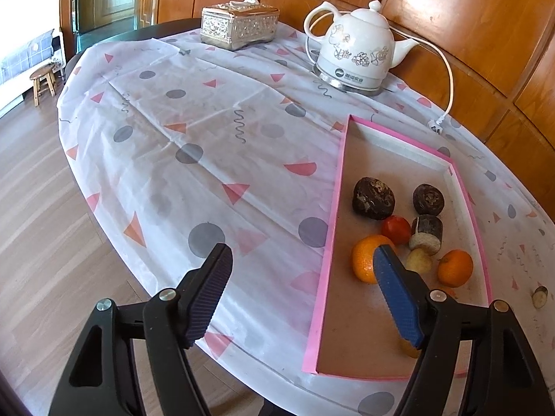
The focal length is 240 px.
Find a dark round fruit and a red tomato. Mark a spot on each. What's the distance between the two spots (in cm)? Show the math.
Dark round fruit: at (373, 197), depth ≈ 22.3 cm
Red tomato: at (397, 228), depth ≈ 21.0 cm
Gap across the image ≈ 3.6 cm
Depth gap = 22.3 − 21.0 = 1.3 cm
Total distance = √(gap across the image² + depth gap²) = √(3.6² + 1.3²) = 3.8 cm
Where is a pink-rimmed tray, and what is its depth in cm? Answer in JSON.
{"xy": [354, 340], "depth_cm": 15.1}
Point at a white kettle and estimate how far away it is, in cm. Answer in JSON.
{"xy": [360, 48], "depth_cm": 37.9}
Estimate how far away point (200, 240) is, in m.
0.177
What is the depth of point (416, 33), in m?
0.430
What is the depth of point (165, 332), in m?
0.050
